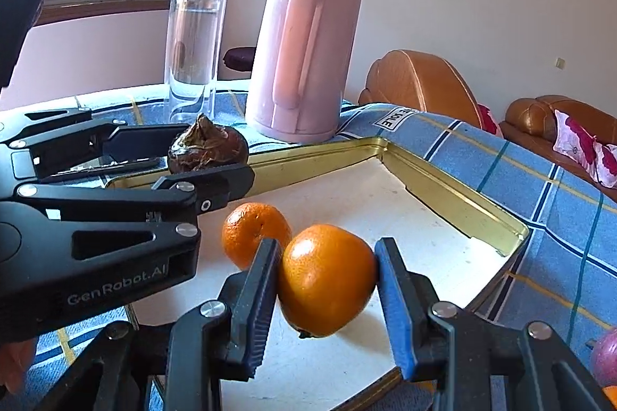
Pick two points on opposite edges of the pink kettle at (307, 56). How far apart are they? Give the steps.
Physical span ≈ 12.4 cm
Edge pixels: (257, 47), (349, 64)
Apparent span = √((349 - 257)² + (64 - 47)²) = 94 px
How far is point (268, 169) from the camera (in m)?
0.282
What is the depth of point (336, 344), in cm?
16.9
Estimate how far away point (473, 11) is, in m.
2.120
